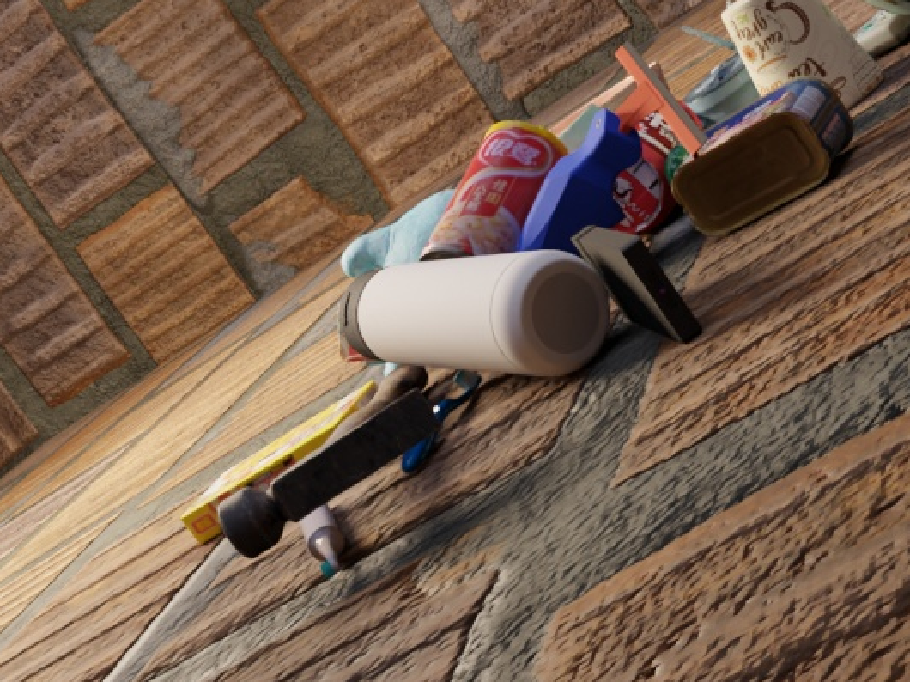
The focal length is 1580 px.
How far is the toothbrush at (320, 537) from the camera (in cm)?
84.7
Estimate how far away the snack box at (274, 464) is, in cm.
110.1
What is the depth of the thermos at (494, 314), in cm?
94.6
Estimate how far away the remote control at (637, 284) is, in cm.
82.5
